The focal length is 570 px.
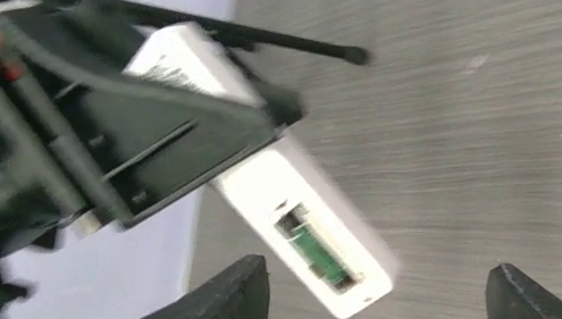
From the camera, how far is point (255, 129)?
23.8 cm

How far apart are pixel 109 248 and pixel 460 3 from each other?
56.2 centimetres

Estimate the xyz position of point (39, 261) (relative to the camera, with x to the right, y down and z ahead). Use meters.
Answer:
(-0.294, 0.129, 0.767)

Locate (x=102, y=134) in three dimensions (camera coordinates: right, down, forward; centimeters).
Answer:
(-7.4, -1.0, 26.5)

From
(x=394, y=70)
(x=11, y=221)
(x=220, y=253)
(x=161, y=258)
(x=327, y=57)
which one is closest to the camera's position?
(x=11, y=221)

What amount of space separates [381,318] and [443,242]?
94 mm

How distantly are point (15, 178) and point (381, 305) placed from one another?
32.5 centimetres

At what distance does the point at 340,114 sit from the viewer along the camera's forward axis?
2.002 ft

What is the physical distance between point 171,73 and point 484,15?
13.16 inches

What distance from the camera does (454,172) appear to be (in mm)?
475

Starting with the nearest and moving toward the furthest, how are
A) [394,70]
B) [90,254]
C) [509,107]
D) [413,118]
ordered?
[509,107] < [413,118] < [394,70] < [90,254]

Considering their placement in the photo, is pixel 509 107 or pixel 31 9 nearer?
pixel 31 9

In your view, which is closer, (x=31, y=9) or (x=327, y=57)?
(x=31, y=9)

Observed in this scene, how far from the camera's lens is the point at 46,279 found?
30.36 inches

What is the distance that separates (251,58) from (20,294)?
0.489 metres

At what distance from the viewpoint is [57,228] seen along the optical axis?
33.6 cm

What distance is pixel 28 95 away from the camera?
0.262m

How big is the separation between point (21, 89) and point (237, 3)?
601 millimetres

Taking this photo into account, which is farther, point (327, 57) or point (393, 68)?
point (327, 57)

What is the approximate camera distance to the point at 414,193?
50.5 cm

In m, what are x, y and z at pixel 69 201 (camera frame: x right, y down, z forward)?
(-0.089, 0.019, 0.267)

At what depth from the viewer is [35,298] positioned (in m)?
0.763

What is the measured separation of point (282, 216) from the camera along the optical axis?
25.6 cm
